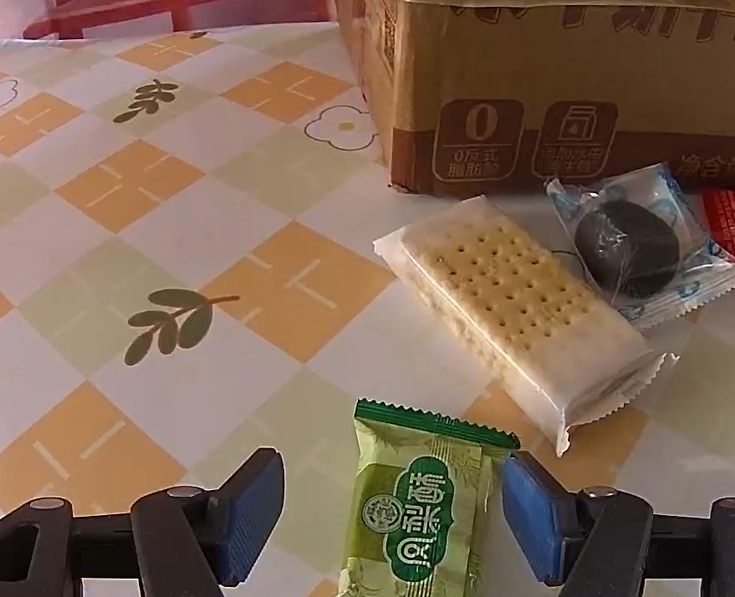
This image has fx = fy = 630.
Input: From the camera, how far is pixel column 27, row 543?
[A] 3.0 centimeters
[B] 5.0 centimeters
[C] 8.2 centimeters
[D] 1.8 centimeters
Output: [C] 8.2 centimeters
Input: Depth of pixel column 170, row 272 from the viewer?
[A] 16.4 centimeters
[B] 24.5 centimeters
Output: [B] 24.5 centimeters
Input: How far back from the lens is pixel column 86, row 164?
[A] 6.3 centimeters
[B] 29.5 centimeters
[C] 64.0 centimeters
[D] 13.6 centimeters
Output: [B] 29.5 centimeters
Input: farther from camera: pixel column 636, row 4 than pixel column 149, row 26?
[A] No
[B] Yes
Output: [A] No
